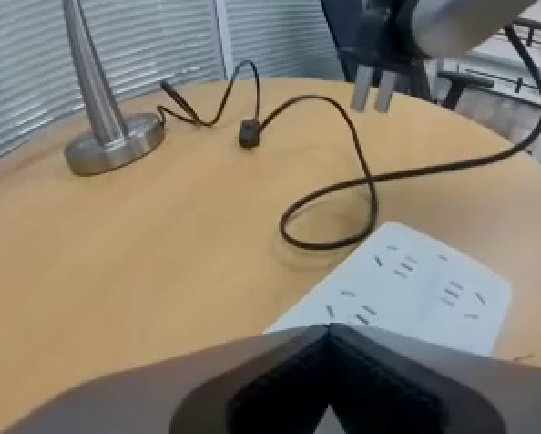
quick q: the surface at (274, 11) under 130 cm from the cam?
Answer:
yep
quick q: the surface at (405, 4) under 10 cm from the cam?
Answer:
yep
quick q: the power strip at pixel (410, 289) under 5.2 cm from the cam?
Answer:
nope
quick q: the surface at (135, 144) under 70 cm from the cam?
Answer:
yep
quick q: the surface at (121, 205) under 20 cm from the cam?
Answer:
nope
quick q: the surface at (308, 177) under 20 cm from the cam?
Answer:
nope
